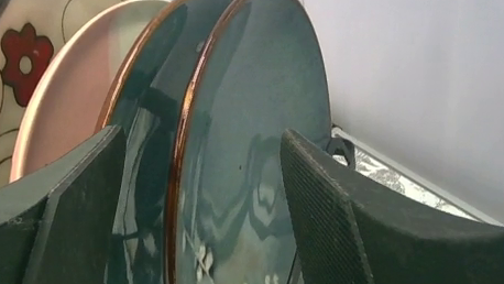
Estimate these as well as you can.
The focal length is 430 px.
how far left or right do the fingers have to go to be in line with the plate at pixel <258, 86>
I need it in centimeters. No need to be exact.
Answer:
Maybe 3 cm to the right.
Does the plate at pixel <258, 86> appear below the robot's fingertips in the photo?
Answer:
No.
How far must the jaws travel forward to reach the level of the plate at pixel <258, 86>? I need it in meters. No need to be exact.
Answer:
Close to 0.06 m.
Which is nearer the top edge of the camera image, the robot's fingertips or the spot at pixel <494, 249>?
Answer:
The robot's fingertips are nearer the top of the camera image than the spot at pixel <494, 249>.
